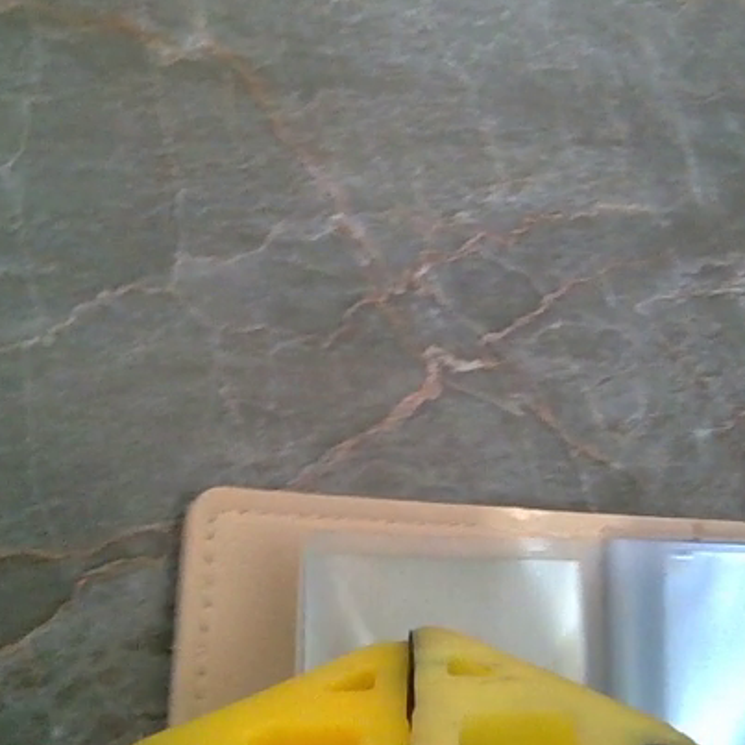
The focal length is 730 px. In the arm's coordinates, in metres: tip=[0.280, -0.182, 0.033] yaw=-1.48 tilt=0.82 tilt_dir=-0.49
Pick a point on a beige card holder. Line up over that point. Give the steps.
Beige card holder: at (243, 533)
Where the gripper would land: (345, 650)
Gap right in the picture: about -0.017 m
Gap up in the picture: about 0.019 m
Picture right, in the arm's axes = (cos(yaw), sin(yaw)) = (cos(-1.48), sin(-1.48)) = (0.091, -0.996)
Picture up, in the arm's axes = (-sin(yaw), cos(yaw)) = (0.996, 0.091)
Move = gap right * picture right + gap up * picture up = -0.017 * (0.091, -0.996) + 0.019 * (0.996, 0.091) = (0.017, 0.019) m
New position = tip + move = (0.280, -0.182) + (0.017, 0.019) = (0.297, -0.163) m
Distance to move = sqrt(0.017^2 + 0.019^2) = 0.025 m
Already lined up (within 0.02 m)? 0.025 >= 0.02, so no
